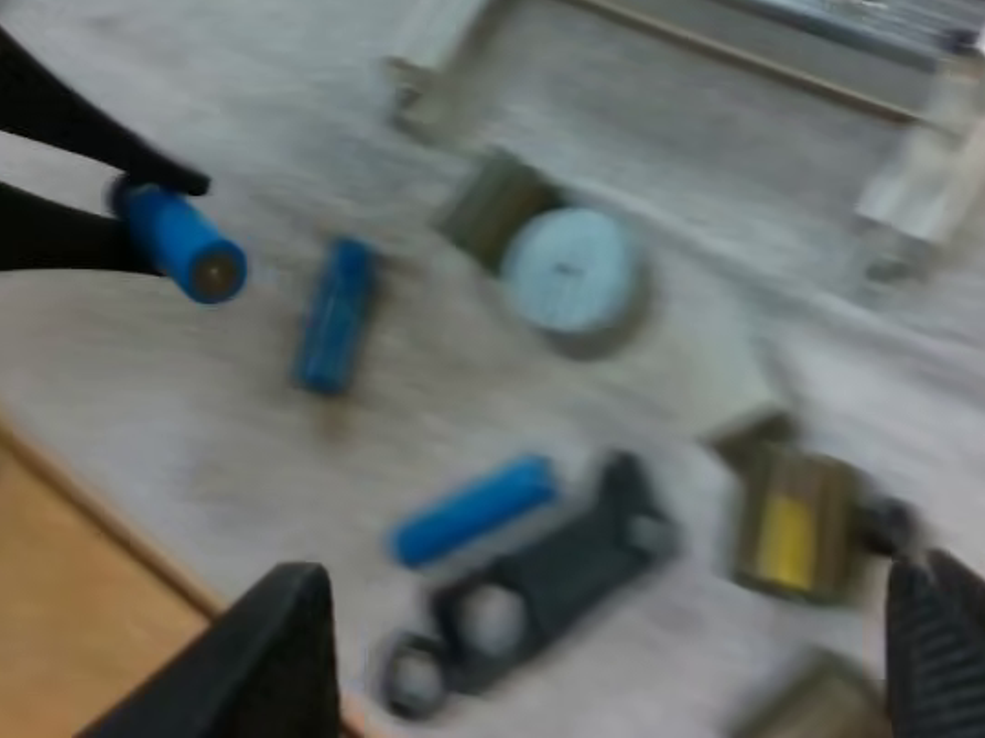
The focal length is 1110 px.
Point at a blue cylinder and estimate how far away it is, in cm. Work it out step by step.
Pixel: (522, 486)
Edge pixels: (392, 551), (554, 470)
Size in pixels = sqrt((554 - 392)^2 + (551 - 470)^2) = 181 px
True size ≈ 6.6 cm
Distance from the camera = focal length * true size / size in pixels = 1110 * 6.6 / 181 = 40.5 cm
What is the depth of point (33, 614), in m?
0.474
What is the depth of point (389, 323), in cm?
46.0
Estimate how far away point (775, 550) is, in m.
0.337
